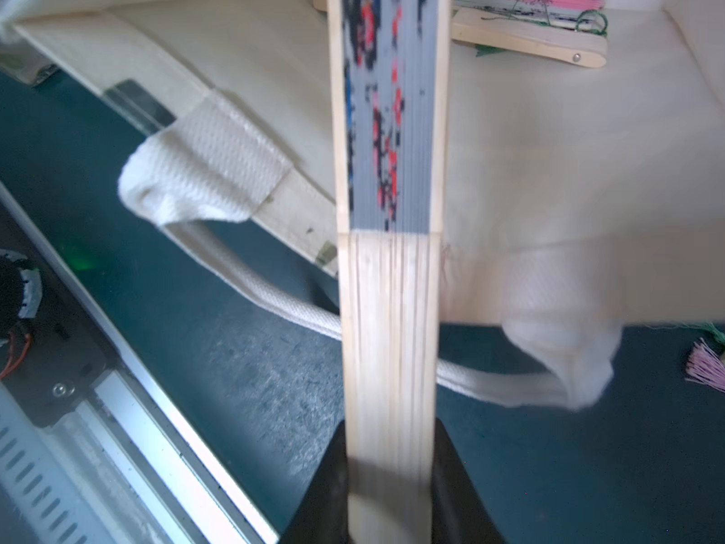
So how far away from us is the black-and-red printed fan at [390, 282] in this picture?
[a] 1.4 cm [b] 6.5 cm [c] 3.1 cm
b
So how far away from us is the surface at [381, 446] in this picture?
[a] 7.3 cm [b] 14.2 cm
a
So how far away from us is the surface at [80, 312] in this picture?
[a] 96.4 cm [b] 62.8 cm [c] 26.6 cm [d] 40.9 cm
c
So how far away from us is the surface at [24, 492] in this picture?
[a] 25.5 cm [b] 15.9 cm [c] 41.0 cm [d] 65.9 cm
a
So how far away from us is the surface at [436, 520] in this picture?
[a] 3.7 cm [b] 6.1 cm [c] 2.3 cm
b
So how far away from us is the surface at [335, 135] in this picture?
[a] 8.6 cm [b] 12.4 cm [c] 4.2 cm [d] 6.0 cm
d
